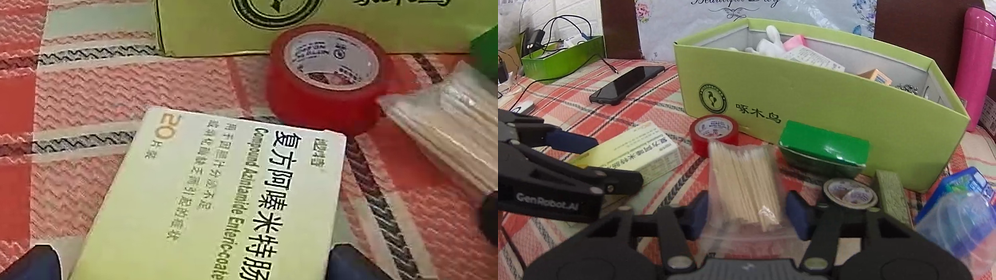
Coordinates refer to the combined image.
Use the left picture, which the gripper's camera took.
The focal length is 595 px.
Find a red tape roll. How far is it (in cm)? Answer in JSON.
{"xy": [324, 69], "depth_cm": 21.1}
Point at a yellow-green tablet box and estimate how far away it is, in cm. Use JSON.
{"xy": [201, 250], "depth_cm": 14.7}
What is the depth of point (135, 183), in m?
0.164
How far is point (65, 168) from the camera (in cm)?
20.2
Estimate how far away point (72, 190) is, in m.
0.195
